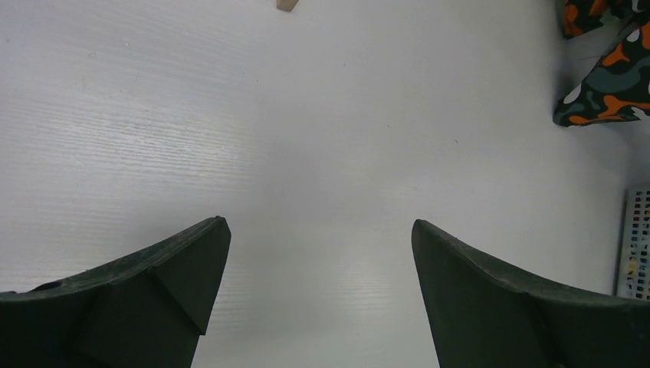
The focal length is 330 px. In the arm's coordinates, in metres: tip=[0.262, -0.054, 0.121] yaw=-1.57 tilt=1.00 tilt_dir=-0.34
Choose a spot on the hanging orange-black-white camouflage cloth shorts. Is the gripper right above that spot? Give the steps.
Hanging orange-black-white camouflage cloth shorts: at (606, 100)
Where the gripper would land: (253, 212)
Gap right in the picture ≈ 0.416 m
Gap up in the picture ≈ 0.131 m
Picture right, in the arm's axes = (cos(yaw), sin(yaw)) = (cos(-1.57), sin(-1.57)) = (0.001, -1.000)
Picture up, in the arm's axes = (-sin(yaw), cos(yaw)) = (1.000, 0.001)
Move = gap right * picture right + gap up * picture up = 0.416 * (0.001, -1.000) + 0.131 * (1.000, 0.001) = (0.131, -0.416) m
New position = tip + move = (0.262, -0.054) + (0.131, -0.416) = (0.393, -0.470) m
Distance to move = sqrt(0.131^2 + (-0.416)^2) = 0.436 m
Lined up (within 0.02 m)? 0.436 >= 0.02, so no
